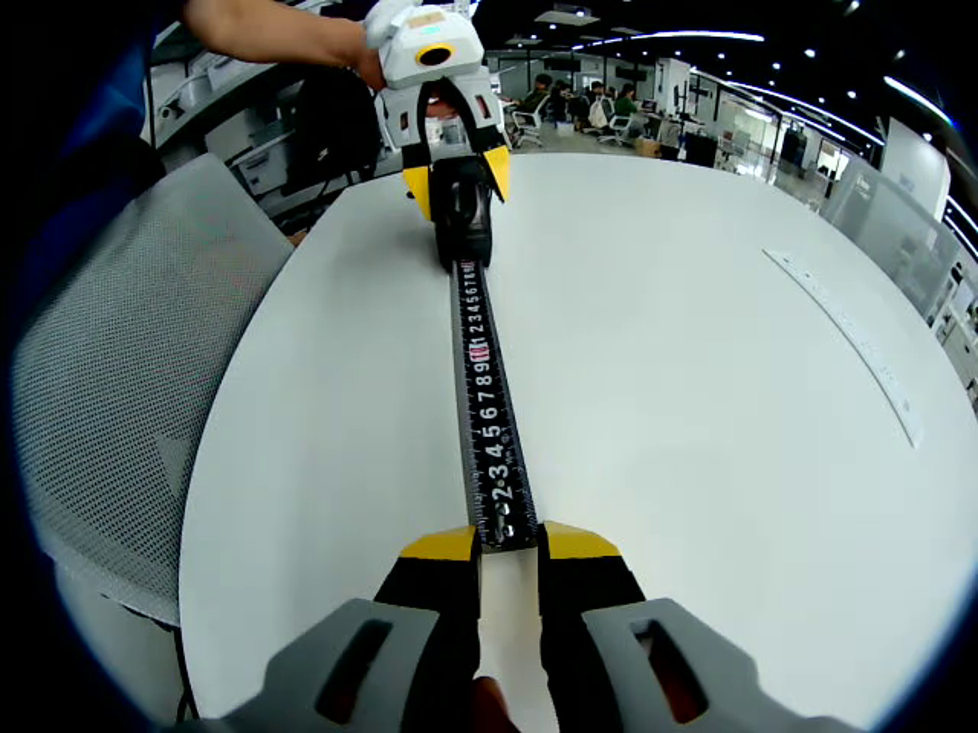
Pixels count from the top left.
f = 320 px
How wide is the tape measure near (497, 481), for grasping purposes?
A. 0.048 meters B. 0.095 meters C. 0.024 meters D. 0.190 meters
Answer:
C.
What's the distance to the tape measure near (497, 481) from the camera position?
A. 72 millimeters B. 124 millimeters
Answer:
B.
